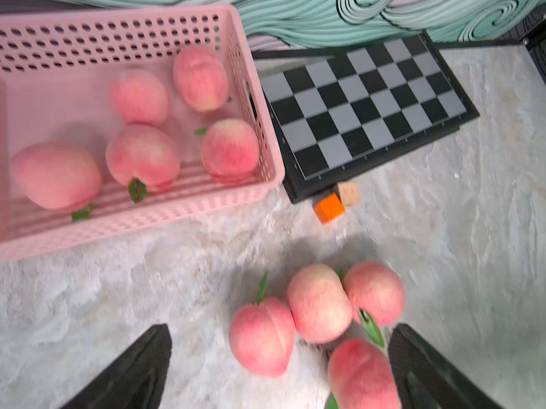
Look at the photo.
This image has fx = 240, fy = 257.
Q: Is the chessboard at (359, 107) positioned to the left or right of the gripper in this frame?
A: Right
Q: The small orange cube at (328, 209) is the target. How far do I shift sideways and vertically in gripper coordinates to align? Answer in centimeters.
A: 7.3 centimeters right, 7.8 centimeters down
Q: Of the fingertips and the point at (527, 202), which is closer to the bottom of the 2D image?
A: The fingertips
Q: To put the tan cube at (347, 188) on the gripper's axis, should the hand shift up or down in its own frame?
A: Down
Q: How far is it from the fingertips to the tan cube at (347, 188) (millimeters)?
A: 282 millimeters
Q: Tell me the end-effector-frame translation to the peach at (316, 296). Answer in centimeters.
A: 4.4 centimeters right, 12.4 centimeters down, 13.1 centimeters forward
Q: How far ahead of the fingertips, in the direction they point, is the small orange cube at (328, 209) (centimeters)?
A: 23.6 centimeters
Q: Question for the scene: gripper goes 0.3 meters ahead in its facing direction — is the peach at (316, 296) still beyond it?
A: No
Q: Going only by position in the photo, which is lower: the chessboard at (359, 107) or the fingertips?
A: The fingertips
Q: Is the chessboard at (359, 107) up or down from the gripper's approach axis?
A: Up
